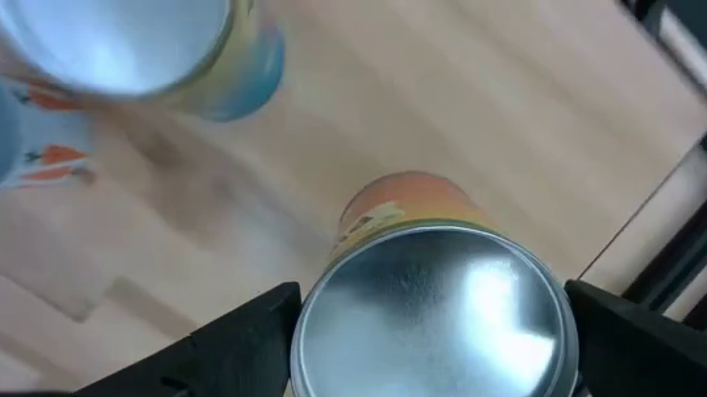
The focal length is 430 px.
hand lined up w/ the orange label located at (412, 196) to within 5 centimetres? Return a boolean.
True
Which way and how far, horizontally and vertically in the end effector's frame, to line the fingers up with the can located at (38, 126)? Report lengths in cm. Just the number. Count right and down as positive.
-18.9, -3.3
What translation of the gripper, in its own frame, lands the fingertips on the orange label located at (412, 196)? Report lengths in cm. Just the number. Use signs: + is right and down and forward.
-0.8, -2.6, 1.4
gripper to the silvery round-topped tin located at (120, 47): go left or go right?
left
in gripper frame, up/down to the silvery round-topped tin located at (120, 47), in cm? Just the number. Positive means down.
-6.4
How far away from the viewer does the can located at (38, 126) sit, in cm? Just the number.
20.8
